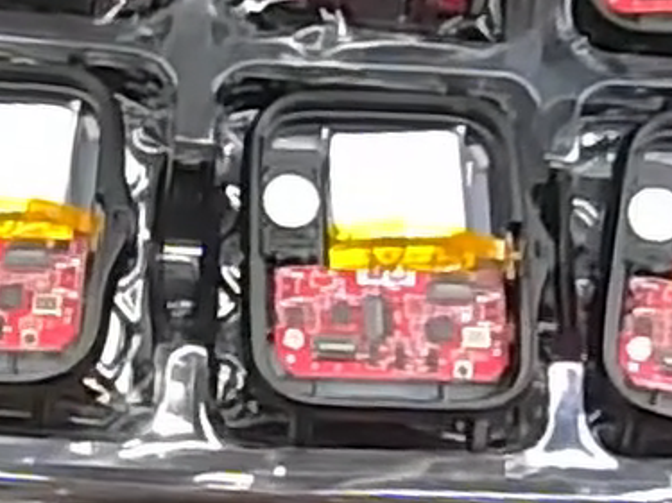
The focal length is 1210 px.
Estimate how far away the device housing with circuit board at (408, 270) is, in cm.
15.9
